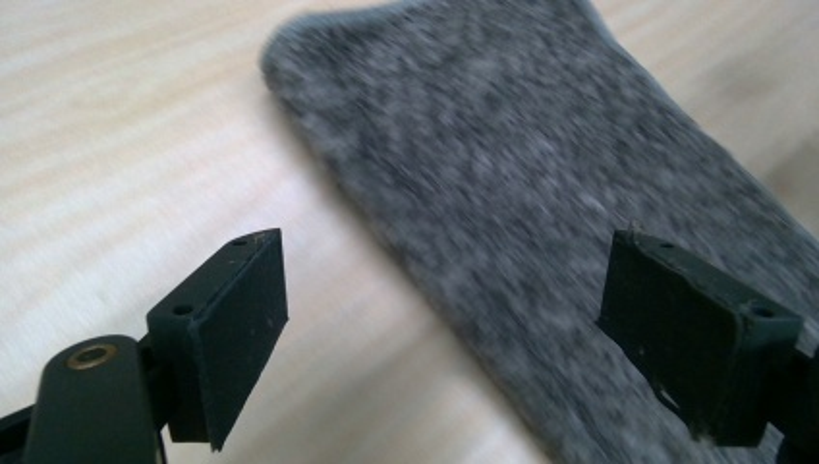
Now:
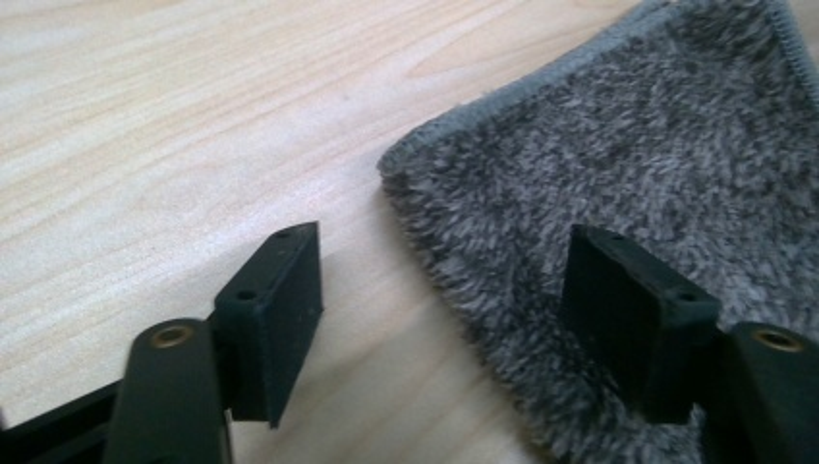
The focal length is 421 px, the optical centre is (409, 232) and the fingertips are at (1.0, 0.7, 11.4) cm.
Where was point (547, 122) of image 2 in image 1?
[392, 38]
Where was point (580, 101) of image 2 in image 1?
[418, 25]
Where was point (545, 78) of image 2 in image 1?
[389, 10]
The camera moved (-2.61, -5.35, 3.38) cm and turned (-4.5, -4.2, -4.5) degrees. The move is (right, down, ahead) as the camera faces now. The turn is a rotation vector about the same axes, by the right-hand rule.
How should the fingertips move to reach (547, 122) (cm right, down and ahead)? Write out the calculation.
Same point in image 1: (392, 38)
Lens distortion: small
Without the rotation = (392, 38) rotated by (4.5, 4.2, 4.5) degrees = (440, -3)
Disparity in y = -3 - 122 = -125 px
Pixels from centre = -3 - 232 = -235 px
Depth = (focal length * move down - pixels from centre * move ahead) / disparity = (421 * (-5.35) - (-235) * 3.38) / (-125) = (-2252.35 - (-794.3)) / (-125) = -1458.05 / (-125) = 11.7 cm
Right of the camera = (x - centre x) * depth / focal length = (547 - 409) * 11.7 / 421 = 3.8 cm
Down from the camera = (y - centre y) * depth / focal length = (122 - 232) * 11.7 / 421 = -3.1 cm
Offset = (right, down, depth) - fingertips = (3.8, -3.1, 11.7) - (1.0, 0.7, 11.4) = (2.8, -3.8, 0.3) cm
Would the fingertips close on that exact spot? no
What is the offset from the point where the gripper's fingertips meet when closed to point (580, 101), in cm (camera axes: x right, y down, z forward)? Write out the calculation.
Same point in image 1: (418, 25)
Lens distortion: small
Without the rotation = (418, 25) rotated by (4.5, 4.2, 4.5) degrees = (468, -16)
Disparity in y = -16 - 101 = -117 px
Pixels from centre = -16 - 232 = -248 px
Depth = (focal length * move down - pixels from centre * move ahead) / disparity = (421 * (-5.35) - (-248) * 3.38) / (-117) = (-2252.35 - (-838.24)) / (-117) = -1414.11 / (-117) = 12.1 cm
Right of the camera = (x - centre x) * depth / focal length = (580 - 409) * 12.1 / 421 = 4.9 cm
Down from the camera = (y - centre y) * depth / focal length = (101 - 232) * 12.1 / 421 = -3.8 cm
Offset = (right, down, depth) - fingertips = (4.9, -3.8, 12.1) - (1.0, 0.7, 11.4) = (3.9, -4.5, 0.7) cm
Would the fingertips close on that exact spot? no
